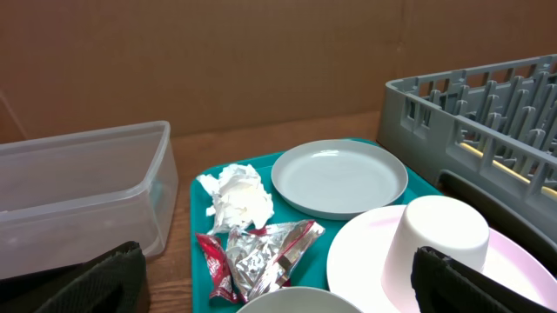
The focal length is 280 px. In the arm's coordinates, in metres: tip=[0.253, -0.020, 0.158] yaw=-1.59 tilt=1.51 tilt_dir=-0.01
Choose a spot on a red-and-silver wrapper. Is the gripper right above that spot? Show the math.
Red-and-silver wrapper: pixel (265, 250)
Going straight down, the gripper lands: below the picture
Offset right in the picture: about -0.023 m
Offset up in the picture: about 0.129 m
Picture right, in the arm's axes = (cos(yaw), sin(yaw)) = (cos(-1.59), sin(-1.59)) = (-0.019, -1.000)
Picture up, in the arm's axes = (-sin(yaw), cos(yaw)) = (1.000, -0.019)
Move = offset right * picture right + offset up * picture up = -0.023 * (-0.019, -1.000) + 0.129 * (1.000, -0.019) = (0.129, 0.021) m
Goal = tip + move = (0.253, -0.020) + (0.129, 0.021) = (0.382, 0.001) m
Distance to move = sqrt(0.129^2 + 0.021^2) = 0.131 m
Lined up (within 0.02 m)? 0.131 >= 0.02, so no
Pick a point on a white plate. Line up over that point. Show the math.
White plate: pixel (339, 177)
Going straight down, the gripper lands: below the picture
Offset right in the picture: about 0.076 m
Offset up in the picture: about 0.285 m
Picture right, in the arm's axes = (cos(yaw), sin(yaw)) = (cos(-1.59), sin(-1.59)) = (-0.019, -1.000)
Picture up, in the arm's axes = (-sin(yaw), cos(yaw)) = (1.000, -0.019)
Move = offset right * picture right + offset up * picture up = 0.076 * (-0.019, -1.000) + 0.285 * (1.000, -0.019) = (0.284, -0.081) m
Goal = tip + move = (0.253, -0.020) + (0.284, -0.081) = (0.537, -0.101) m
Distance to move = sqrt(0.284^2 + (-0.081)^2) = 0.295 m
Lined up to begin with (within 0.02 m)? 0.295 >= 0.02, so no
